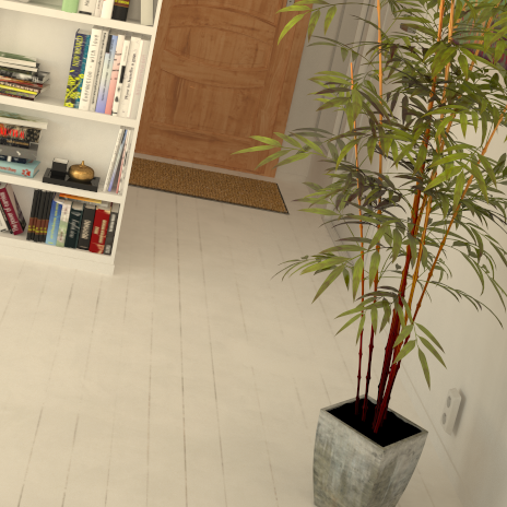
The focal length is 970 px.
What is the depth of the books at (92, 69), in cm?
373.0
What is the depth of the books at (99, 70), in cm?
373.2
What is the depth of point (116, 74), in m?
3.709
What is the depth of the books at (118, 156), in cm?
376.3
